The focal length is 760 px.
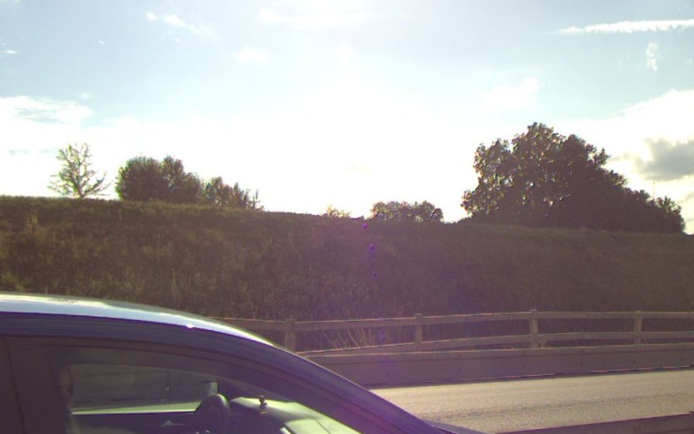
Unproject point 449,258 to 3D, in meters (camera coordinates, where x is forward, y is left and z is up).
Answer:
(58.29, -7.90, -3.13)

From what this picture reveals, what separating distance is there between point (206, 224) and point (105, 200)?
675 cm

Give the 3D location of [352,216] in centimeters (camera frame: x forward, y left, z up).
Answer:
(6012, -42, -5)

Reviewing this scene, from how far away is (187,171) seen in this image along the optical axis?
209 ft

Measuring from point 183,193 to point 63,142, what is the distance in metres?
10.1

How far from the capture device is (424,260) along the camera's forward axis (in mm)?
57725

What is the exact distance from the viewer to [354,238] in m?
57.4

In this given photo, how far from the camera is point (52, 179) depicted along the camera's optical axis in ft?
208

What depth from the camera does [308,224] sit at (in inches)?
2253

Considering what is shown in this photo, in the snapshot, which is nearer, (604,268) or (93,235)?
(93,235)

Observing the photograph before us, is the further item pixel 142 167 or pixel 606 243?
pixel 606 243

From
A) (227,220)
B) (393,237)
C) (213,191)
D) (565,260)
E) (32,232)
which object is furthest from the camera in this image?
(213,191)

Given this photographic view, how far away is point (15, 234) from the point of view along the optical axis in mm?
44864

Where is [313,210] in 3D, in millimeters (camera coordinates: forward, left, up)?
(59613, 2553, 432)

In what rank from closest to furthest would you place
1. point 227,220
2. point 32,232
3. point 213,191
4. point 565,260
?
point 32,232 → point 227,220 → point 565,260 → point 213,191

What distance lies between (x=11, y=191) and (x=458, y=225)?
114ft

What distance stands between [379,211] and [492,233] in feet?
44.1

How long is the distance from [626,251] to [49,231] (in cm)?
5138

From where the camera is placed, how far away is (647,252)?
242 feet

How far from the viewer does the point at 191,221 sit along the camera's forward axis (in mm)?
52569

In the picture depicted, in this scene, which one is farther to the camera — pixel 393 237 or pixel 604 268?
pixel 604 268

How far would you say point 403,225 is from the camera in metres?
62.1

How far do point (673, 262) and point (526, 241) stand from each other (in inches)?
716
